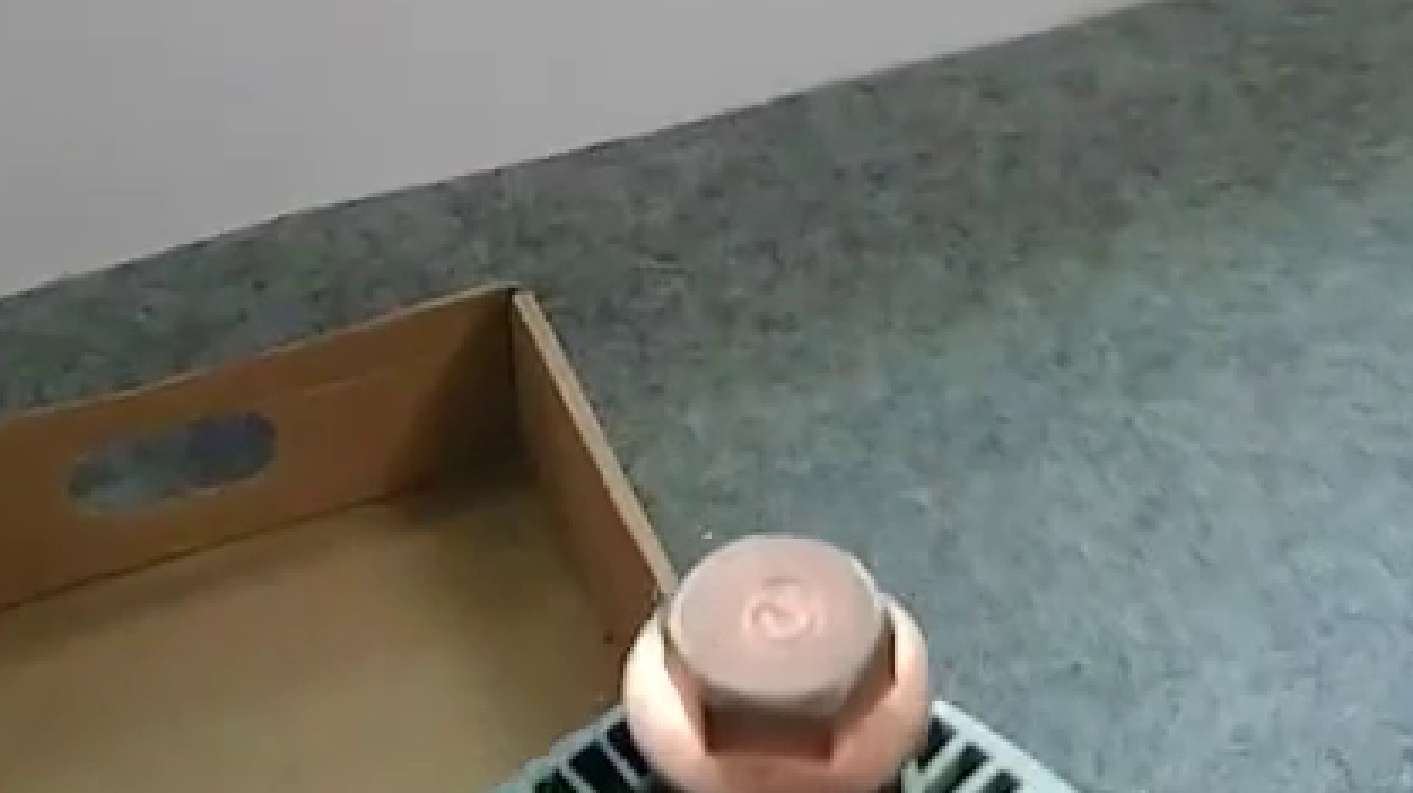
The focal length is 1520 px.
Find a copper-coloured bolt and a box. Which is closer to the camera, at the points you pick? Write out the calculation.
Copper-coloured bolt: at (777, 686), depth ≈ 10.5 cm
Box: at (110, 679), depth ≈ 37.8 cm
Depths: 10.5 < 37.8
Answer: copper-coloured bolt
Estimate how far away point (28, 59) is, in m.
0.39
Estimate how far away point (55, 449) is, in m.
0.35
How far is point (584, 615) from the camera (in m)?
0.40
